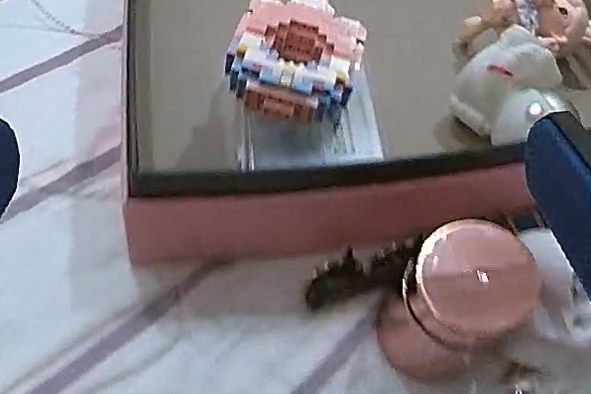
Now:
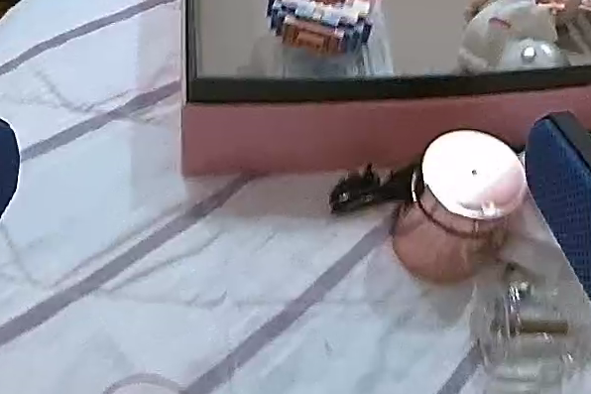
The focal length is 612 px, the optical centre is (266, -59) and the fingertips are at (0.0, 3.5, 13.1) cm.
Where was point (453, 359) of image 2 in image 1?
out of view
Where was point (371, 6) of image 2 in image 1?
[351, 64]
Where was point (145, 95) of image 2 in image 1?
[85, 164]
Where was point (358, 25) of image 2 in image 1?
[336, 90]
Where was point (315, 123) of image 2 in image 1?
[285, 212]
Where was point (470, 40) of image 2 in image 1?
[464, 89]
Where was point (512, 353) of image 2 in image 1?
out of view
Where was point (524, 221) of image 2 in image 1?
[531, 319]
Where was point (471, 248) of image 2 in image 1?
[470, 350]
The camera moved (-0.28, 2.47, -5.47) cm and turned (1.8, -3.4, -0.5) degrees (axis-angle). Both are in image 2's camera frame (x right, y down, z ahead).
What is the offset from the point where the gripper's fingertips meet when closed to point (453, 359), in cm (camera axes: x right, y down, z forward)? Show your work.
Same point in image 1: out of view, so can't triangulate
Depth ≈ 18.7 cm
Right of the camera ≈ 7.2 cm
Down from the camera ≈ 16.1 cm
Offset = (right, down, depth) − fingertips = (7.2, 16.1, 18.7) − (0.0, 3.5, 13.1) = (7.2, 12.6, 5.6) cm
Between the fingers? no
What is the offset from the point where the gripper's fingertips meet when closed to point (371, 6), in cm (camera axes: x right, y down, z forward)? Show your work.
Same point in image 1: (351, 64)
Lens distortion: small
Corrected for the turn = (351, 64) rotated by (-1.8, 3.4, 0.5) degrees = (388, 86)
Shift in y = 86 − 6 = 80 px
Pixels from centre = 86 − (-59) = 145 px
Depth = (focal length × move down − pixels from centre × move ahead) ÷ shift = (612 × 2.47 − 145 × (-5.47)) ÷ 80 = (1511.64 − (-793.15)) ÷ 80 = 2304.79 ÷ 80 = 28.8 cm
Right of the camera = (x − centre x) × depth ÷ focal length = (371 − 266) × 28.8 ÷ 612 = 4.9 cm
Down from the camera = (y − centre y) × depth ÷ focal length = (6 − (-59)) × 28.8 ÷ 612 = 3.1 cm
Offset = (right, down, depth) − fingertips = (4.9, 3.1, 28.8) − (0.0, 3.5, 13.1) = (4.9, -0.4, 15.7) cm
Between the fingers? no
